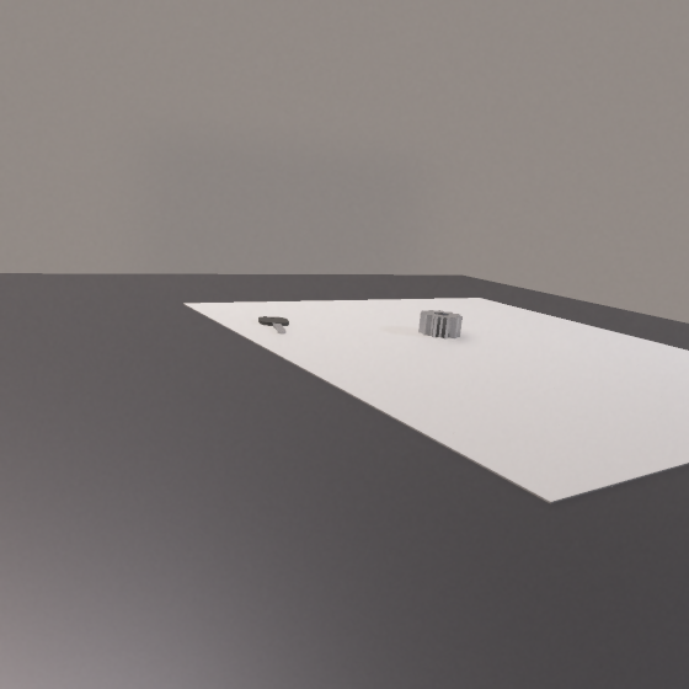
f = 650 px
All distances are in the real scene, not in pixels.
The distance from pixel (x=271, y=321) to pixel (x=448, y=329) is 15.3 centimetres.
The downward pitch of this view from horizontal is 13 degrees.
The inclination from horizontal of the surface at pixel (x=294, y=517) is 0 degrees.
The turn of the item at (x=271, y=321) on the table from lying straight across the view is 75 degrees.
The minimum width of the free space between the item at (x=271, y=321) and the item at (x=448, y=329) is 11.6 centimetres.
